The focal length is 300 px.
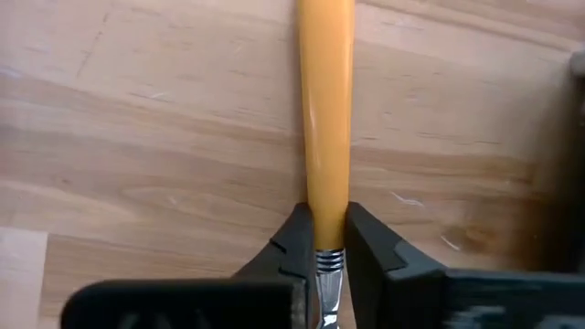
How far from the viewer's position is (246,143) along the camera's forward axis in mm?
107

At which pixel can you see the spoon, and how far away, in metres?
(326,109), 0.095 metres

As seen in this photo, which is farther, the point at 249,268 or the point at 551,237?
the point at 551,237

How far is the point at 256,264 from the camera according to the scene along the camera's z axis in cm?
6.3

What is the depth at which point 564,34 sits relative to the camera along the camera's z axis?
4.43 inches

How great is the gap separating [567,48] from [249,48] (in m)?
0.121

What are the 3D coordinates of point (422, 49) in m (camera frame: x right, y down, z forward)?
(0.046, -0.042, 0.109)

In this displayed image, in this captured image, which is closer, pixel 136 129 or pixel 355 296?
pixel 355 296

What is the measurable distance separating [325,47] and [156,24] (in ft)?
0.190

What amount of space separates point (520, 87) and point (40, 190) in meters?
0.180

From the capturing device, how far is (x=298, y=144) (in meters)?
0.109

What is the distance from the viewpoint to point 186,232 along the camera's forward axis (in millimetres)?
109

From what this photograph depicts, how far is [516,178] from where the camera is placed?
0.388ft

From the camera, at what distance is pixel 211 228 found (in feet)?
0.360

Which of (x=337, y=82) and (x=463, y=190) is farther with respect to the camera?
(x=463, y=190)

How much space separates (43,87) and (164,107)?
0.039 meters

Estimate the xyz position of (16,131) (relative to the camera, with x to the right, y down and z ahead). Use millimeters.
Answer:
(-95, -11, 99)

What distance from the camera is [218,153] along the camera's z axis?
0.107m
